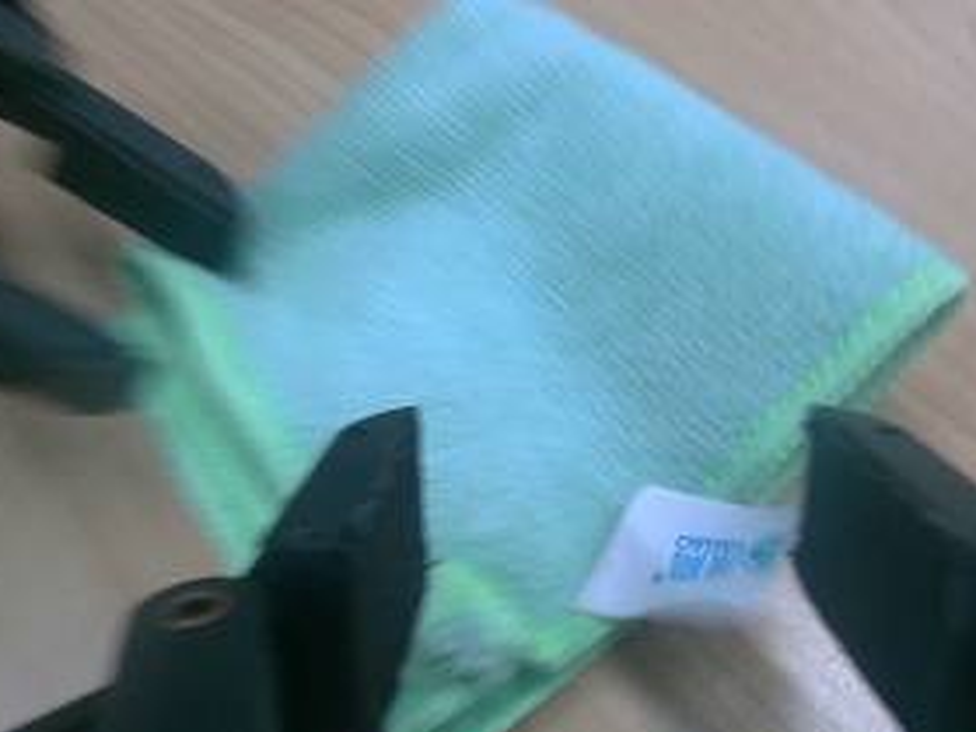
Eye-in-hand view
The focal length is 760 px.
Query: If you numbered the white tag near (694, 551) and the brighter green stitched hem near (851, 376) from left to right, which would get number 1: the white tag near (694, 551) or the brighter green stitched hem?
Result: the white tag
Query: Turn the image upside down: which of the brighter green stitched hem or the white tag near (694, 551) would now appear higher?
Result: the white tag
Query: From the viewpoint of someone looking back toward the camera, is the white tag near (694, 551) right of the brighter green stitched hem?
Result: yes
